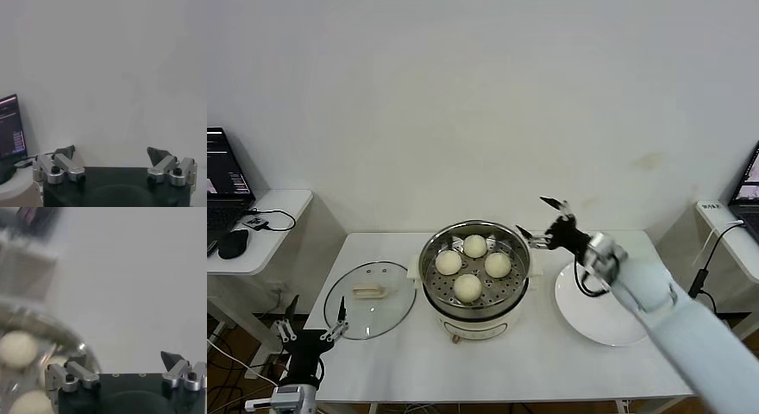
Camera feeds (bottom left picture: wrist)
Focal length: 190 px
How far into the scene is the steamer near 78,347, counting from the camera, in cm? approx. 40.5 centimetres
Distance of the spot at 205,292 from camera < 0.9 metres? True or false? true
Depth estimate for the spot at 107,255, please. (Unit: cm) approx. 68.0 centimetres
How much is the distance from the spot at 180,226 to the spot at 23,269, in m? approx. 0.907 metres
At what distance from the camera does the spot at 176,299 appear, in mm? approx. 474 millimetres
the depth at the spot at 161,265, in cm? approx. 52.4 centimetres
